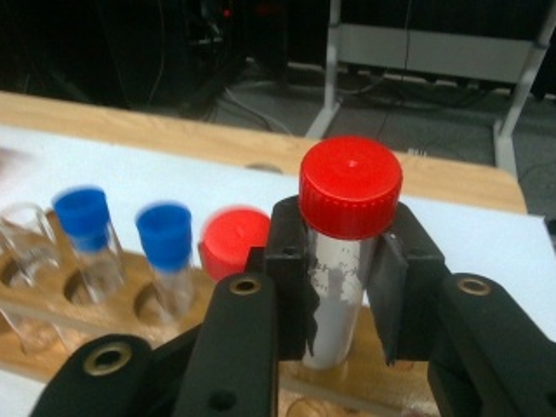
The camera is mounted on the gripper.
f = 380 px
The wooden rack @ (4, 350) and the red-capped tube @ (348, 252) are 21 cm apart.
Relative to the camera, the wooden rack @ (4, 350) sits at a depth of 21 cm.
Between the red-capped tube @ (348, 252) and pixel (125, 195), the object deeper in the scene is pixel (125, 195).
